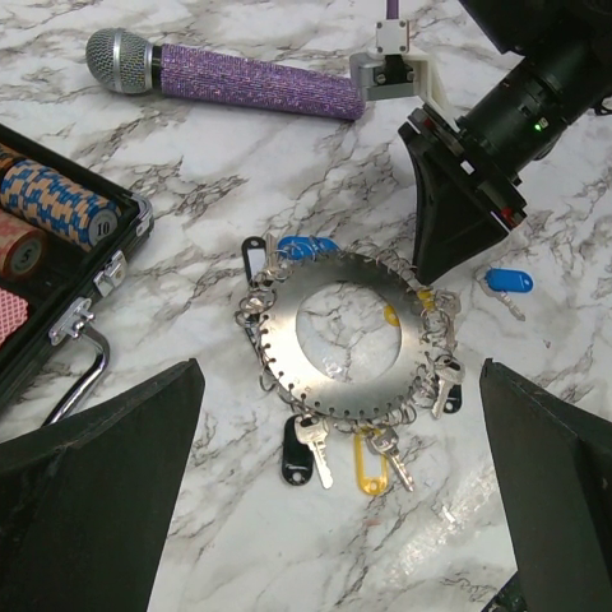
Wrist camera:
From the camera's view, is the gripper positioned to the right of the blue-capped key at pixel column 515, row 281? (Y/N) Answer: N
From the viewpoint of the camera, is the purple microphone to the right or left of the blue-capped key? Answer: Left
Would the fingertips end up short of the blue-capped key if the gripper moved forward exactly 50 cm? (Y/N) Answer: N
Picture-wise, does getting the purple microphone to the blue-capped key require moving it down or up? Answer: Down
